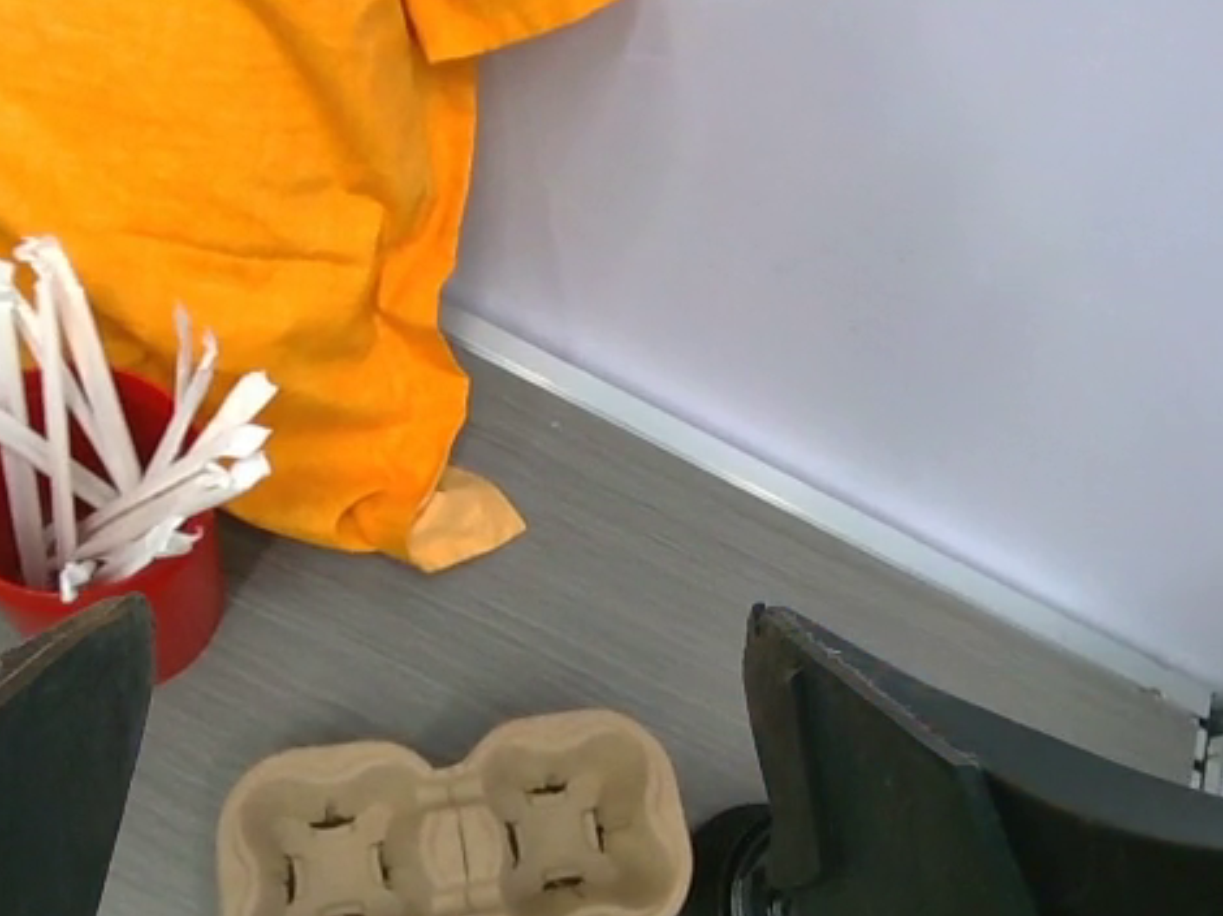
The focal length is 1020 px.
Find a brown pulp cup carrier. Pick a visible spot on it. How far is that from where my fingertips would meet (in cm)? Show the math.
Where the fingertips would meet: at (442, 629), depth ≈ 14.9 cm
Brown pulp cup carrier: at (362, 857), depth ≈ 48.5 cm
Forward = object depth - fingertip depth = 48.5 - 14.9 = 33.6 cm
Right of the fingertips ≈ -4.4 cm
Down from the fingertips ≈ 14.9 cm
Straight-line distance = √(forward² + right² + down²) = √(33.6² + (-4.4)² + 14.9²) = 37.0 cm
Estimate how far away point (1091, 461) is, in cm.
53.8
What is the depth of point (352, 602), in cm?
56.1
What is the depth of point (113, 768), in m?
0.13
